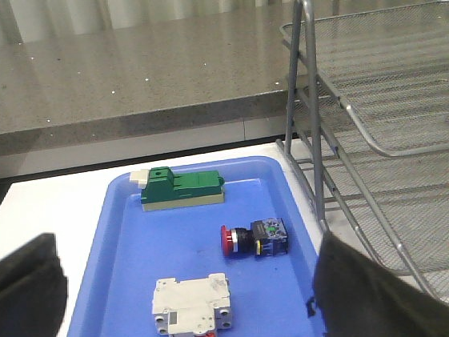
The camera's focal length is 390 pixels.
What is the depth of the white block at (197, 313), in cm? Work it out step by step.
True span ≈ 7.3 cm
Endpoints: (155, 317), (230, 310)
Span in the image = sqrt((230 - 155)^2 + (317 - 310)^2) = 75 px
Distance from the camera = focal length * true span / span in the image = 390 * 7.3 / 75 = 38.0 cm
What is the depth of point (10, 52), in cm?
109.6
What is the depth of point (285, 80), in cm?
66.8
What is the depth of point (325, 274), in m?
0.102
